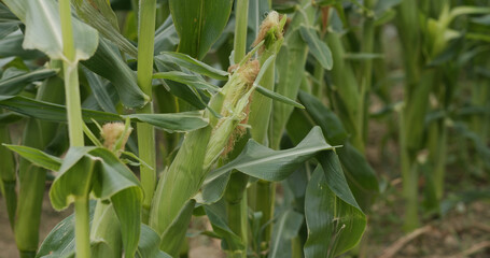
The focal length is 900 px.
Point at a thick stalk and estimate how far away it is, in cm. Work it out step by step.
Location: (408, 181)
Edges: (402, 110), (413, 229)
Apparent span = sqrt((413 - 402)^2 + (229 - 110)^2) = 120 px
True span: about 31.6 cm
Depth = focal length * true span / apparent span = 900 * 31.6 / 120 = 237.0 cm
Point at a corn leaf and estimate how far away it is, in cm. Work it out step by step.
Location: (263, 163)
Edges: (197, 197), (324, 140)
Apparent span = sqrt((324 - 197)^2 + (197 - 140)^2) = 139 px
True span: about 19.2 cm
Depth = focal length * true span / apparent span = 900 * 19.2 / 139 = 124.3 cm
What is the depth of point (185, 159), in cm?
118.0
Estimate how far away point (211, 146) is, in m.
1.180
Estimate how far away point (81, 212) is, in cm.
105.7
